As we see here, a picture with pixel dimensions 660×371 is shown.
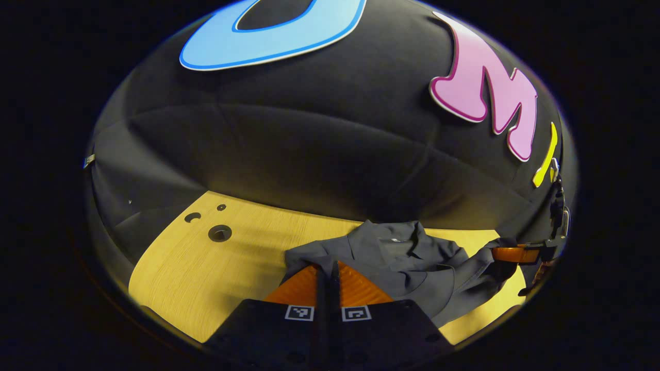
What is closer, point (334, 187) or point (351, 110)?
point (351, 110)

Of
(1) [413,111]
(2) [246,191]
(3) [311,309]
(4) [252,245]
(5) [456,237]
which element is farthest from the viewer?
(5) [456,237]

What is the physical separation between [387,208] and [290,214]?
217mm

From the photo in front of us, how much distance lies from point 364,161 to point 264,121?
16.1 cm

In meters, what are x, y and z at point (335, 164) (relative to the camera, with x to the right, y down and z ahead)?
(0.009, -0.045, 0.251)

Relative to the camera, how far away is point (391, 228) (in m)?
0.354

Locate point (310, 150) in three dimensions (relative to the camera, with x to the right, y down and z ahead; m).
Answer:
(-0.028, -0.066, 0.236)

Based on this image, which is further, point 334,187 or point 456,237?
point 456,237

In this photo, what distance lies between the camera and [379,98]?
0.557 ft

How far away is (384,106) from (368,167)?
0.355ft

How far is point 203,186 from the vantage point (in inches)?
13.21

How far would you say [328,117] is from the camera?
195 millimetres

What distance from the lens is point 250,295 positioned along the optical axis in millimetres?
182

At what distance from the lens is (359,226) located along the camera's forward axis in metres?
0.346

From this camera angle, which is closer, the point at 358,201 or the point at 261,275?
the point at 261,275

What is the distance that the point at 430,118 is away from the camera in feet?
0.580

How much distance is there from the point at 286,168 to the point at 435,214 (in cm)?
35.2

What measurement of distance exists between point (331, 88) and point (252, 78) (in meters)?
0.107

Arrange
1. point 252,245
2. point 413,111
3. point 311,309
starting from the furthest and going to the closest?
1. point 252,245
2. point 413,111
3. point 311,309

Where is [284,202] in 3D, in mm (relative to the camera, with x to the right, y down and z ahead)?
(-95, 31, 341)

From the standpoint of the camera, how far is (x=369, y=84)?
0.514 ft

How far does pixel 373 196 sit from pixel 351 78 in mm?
227

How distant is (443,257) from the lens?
1.009 feet
